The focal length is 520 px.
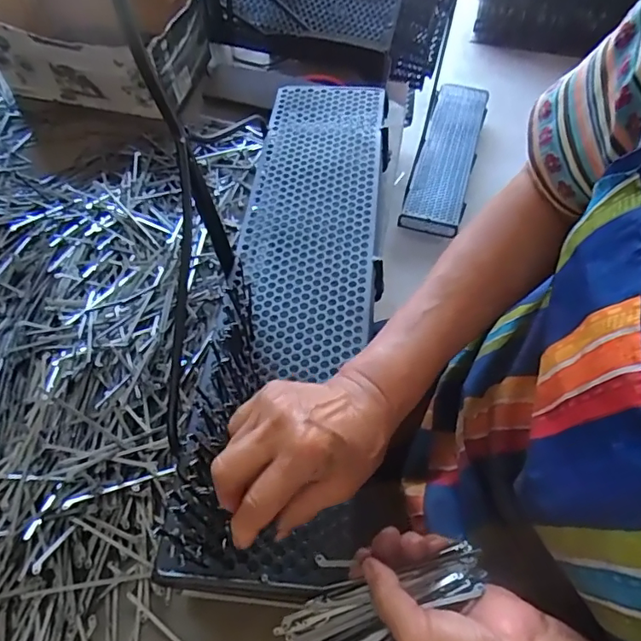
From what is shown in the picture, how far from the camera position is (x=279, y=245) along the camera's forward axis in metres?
0.55

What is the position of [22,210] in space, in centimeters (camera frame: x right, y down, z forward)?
(-37.8, -14.0, 66.3)

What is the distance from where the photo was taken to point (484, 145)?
63.94 inches

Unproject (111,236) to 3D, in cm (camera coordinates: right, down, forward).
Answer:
(-24.7, -9.9, 61.7)

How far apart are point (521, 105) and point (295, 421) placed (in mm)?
1684

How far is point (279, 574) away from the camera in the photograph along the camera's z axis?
37.1 cm

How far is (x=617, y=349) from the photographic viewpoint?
235 mm

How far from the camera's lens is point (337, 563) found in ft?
1.11

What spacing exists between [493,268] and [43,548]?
42.0 cm

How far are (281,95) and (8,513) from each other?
55.2 centimetres

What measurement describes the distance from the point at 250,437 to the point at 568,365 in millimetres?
186

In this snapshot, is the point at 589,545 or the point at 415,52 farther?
the point at 415,52

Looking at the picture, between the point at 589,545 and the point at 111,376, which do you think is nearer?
the point at 589,545

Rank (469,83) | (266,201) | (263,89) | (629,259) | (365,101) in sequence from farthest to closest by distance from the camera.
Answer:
(469,83)
(263,89)
(365,101)
(266,201)
(629,259)

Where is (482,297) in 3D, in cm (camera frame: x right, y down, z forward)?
(11.6, -1.6, 37.5)

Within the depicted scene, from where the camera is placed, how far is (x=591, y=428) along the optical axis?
0.834 feet

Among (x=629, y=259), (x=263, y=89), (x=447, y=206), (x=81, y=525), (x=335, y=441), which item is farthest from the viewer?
(x=447, y=206)

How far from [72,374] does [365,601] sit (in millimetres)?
332

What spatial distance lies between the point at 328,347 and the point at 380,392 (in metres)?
0.13

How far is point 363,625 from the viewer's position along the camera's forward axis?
32.6cm

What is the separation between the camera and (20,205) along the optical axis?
669mm

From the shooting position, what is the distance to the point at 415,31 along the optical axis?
1.02 metres

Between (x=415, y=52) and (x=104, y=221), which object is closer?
(x=104, y=221)
